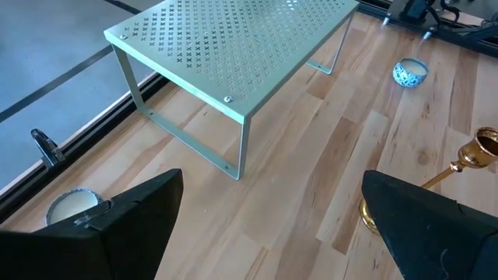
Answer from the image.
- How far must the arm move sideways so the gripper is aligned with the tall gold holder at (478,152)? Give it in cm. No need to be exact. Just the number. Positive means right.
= 18
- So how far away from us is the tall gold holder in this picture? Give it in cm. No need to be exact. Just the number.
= 21
